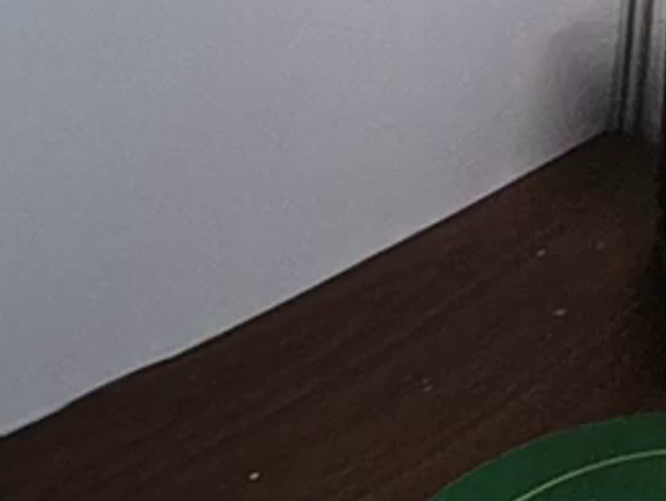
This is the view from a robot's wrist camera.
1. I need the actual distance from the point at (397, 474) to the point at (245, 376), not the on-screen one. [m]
Roughly 0.141m.
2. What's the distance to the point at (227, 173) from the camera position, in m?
Close to 0.615m.
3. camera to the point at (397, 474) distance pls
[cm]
About 52.9cm from the camera.
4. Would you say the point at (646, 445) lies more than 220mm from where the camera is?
Yes
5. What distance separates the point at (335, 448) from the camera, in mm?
It's roughly 549mm from the lens.
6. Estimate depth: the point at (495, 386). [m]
The depth is 0.597m.
